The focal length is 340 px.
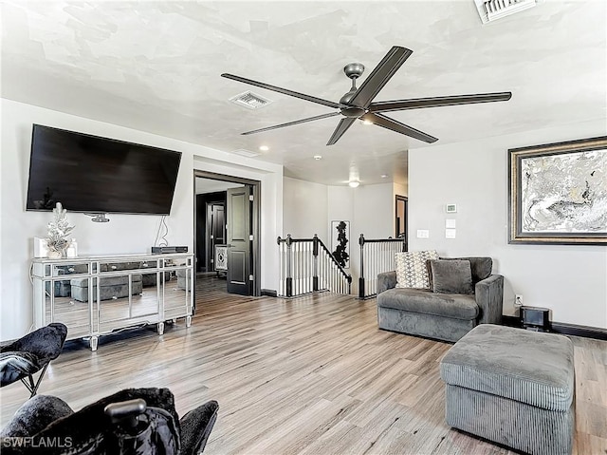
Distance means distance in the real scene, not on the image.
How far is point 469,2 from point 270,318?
4.29 metres

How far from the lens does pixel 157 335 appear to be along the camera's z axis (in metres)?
4.23

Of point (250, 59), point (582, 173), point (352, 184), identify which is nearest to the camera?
point (250, 59)

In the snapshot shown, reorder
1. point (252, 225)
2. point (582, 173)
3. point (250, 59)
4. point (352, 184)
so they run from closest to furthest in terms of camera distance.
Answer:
point (250, 59), point (582, 173), point (252, 225), point (352, 184)

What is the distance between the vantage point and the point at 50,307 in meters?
3.41

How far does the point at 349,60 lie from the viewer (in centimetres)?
263

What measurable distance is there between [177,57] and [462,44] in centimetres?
207

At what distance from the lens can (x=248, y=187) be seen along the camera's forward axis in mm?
6879

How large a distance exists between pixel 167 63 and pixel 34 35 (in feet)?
2.74

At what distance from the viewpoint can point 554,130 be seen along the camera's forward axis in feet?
14.2

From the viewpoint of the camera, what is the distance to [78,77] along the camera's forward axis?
294 centimetres

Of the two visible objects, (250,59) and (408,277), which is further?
(408,277)

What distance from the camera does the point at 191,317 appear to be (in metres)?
4.84

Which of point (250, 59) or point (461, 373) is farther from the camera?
point (250, 59)

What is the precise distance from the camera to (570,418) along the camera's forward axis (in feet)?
6.24

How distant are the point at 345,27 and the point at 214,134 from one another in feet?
9.33

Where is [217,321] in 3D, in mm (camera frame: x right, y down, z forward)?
(-1221, 1336, 4902)

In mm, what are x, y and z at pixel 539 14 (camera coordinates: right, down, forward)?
(1436, -1294, 2100)

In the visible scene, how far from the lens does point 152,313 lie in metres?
4.22

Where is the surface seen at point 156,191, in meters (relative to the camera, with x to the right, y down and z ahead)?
(-1.95, -0.48, 4.56)

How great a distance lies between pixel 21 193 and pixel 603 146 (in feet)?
21.0

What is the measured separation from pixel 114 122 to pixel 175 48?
2.15 meters
